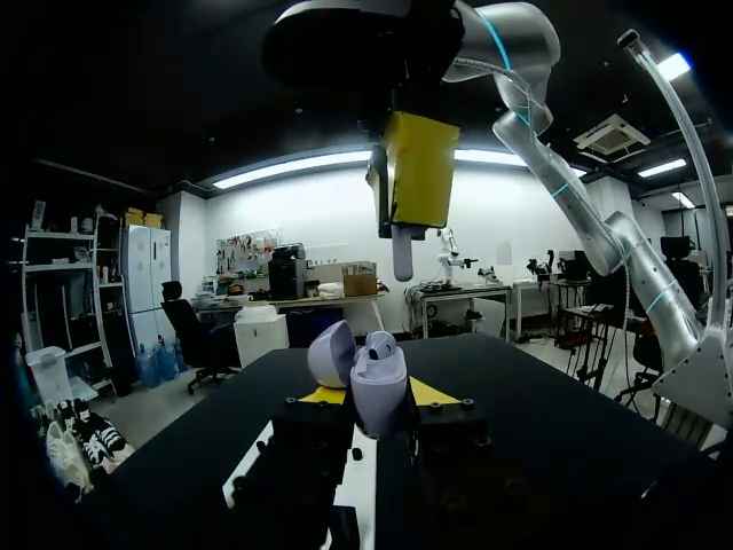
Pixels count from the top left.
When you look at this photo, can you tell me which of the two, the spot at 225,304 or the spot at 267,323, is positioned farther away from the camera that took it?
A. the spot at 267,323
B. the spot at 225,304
B.
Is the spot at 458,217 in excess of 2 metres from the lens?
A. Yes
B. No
A.
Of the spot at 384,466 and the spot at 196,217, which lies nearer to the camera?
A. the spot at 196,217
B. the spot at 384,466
B.
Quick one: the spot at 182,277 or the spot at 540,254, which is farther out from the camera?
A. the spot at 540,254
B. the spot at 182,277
A.
